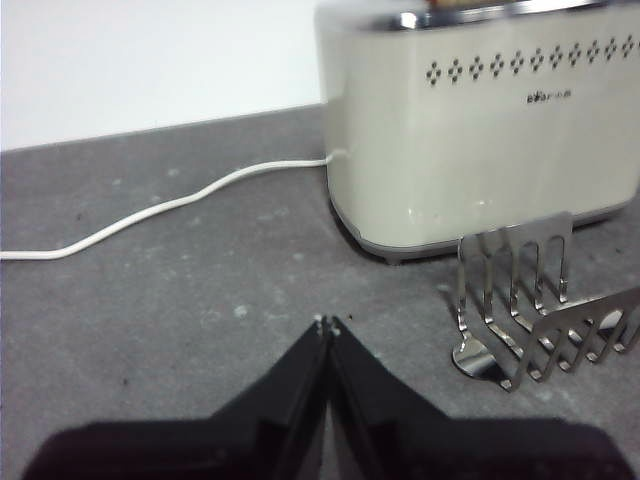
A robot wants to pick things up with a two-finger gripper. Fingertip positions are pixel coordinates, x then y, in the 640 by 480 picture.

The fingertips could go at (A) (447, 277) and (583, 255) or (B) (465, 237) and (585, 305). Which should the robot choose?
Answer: A

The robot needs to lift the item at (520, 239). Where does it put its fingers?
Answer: [[447, 277], [578, 250]]

